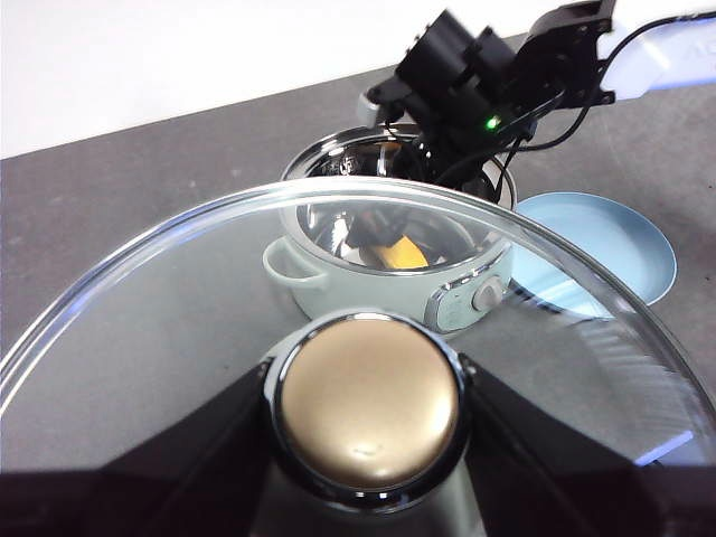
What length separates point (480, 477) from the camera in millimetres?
110

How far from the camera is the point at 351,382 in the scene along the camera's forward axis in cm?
10.1

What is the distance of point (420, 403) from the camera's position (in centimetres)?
9.9

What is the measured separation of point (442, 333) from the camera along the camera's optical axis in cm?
50.0

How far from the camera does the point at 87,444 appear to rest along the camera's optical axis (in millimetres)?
465

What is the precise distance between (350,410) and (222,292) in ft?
1.553

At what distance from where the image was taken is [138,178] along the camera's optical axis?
30.27 inches

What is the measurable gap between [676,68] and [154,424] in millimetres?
530

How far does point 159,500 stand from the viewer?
0.225 ft

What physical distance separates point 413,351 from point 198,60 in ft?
2.838

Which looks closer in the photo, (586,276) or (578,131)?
(586,276)

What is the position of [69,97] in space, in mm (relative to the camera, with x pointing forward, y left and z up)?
(790, 459, 266)

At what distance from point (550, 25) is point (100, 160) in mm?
703

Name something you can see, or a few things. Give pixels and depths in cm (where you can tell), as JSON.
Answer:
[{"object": "glass lid", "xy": [169, 313]}, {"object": "plate", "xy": [611, 241], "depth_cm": 62.8}]

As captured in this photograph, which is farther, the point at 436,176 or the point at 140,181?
the point at 140,181

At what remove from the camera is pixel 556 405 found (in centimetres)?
48.6

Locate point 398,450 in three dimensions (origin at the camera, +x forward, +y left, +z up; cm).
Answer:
(9.4, -0.6, -3.3)

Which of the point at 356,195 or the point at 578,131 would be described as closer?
the point at 356,195
